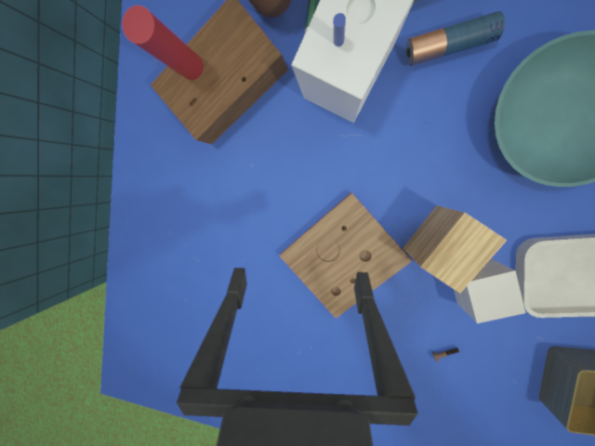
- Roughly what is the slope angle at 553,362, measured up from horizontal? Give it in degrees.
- 90 deg.
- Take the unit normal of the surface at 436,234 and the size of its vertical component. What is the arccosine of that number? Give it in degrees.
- 90 deg.
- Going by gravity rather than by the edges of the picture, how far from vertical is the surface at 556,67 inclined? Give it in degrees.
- 57 deg.
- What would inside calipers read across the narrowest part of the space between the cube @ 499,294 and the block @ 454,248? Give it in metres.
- 0.010 meters.
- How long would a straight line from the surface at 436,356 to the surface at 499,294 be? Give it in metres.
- 0.095 meters.
